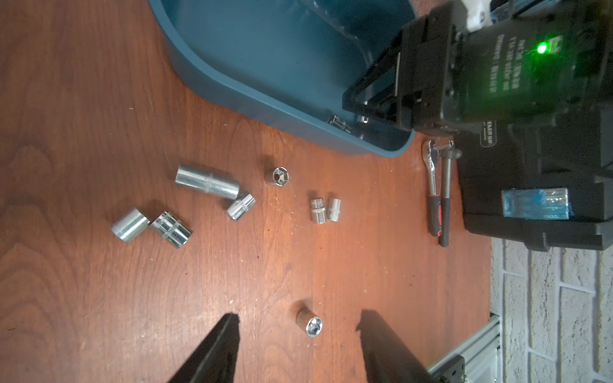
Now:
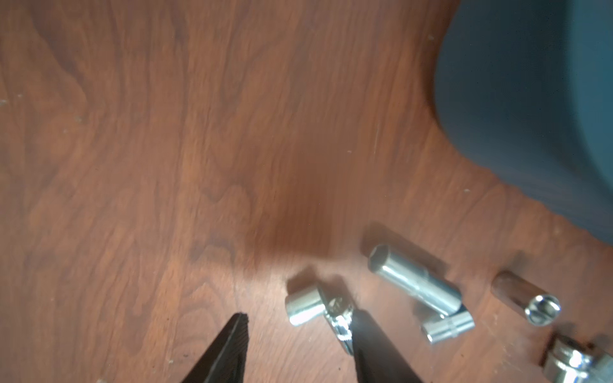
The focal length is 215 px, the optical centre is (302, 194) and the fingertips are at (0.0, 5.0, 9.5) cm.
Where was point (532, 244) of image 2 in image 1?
[276, 150]
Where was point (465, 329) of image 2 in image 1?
[251, 204]
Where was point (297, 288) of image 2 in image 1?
[119, 217]
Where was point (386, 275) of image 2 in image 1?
[181, 182]
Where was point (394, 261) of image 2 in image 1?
[183, 170]
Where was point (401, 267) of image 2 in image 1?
[189, 173]
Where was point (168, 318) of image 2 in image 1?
out of view
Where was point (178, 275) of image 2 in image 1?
out of view
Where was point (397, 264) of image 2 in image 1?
[185, 171]
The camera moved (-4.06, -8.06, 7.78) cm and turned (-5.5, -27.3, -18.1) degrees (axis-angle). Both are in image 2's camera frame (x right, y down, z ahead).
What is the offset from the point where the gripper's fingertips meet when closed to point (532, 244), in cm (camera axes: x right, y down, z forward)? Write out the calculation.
Same point in image 1: (276, 150)
Lens distortion: small
Corrected for the turn = (276, 150) rotated by (5.5, 27.3, 18.1) degrees = (402, 135)
Shift in x = 402 - 532 = -130 px
Pixels from centre = 402 - 302 = 100 px
Depth = (focal length * move right - pixels from centre * move ahead) / shift = (215 * (-4.06) - 100 * 7.78) / (-130) = (-872.9 - 778) / (-130) = -1650.9 / (-130) = 12.7 cm
Right of the camera ≈ 13.7 cm
Down from the camera ≈ 2.8 cm
From the fingertips = (right, down, depth) - fingertips = (13.7, 2.8, 12.7) - (0.0, 5.0, 9.5) = (13.7, -2.2, 3.2) cm
Would closing now pinch that exact spot? no
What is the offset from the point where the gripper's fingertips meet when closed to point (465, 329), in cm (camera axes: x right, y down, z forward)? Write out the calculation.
Same point in image 1: (251, 204)
Lens distortion: small
Corrected for the turn = (251, 204) rotated by (5.5, 27.3, 18.1) degrees = (357, 183)
Shift in y = 183 - 329 = -146 px
Pixels from centre = 183 - 194 = -11 px
Depth = (focal length * move down - pixels from centre * move ahead) / shift = (215 * (-8.06) - (-11) * 7.78) / (-146) = (-1732.9 - (-85.58)) / (-146) = -1647.32 / (-146) = 11.3 cm
Right of the camera ≈ 8.6 cm
Down from the camera ≈ 6.7 cm
From the fingertips = (right, down, depth) - fingertips = (8.6, 6.7, 11.3) - (0.0, 5.0, 9.5) = (8.6, 1.7, 1.8) cm
Would closing now pinch that exact spot? no
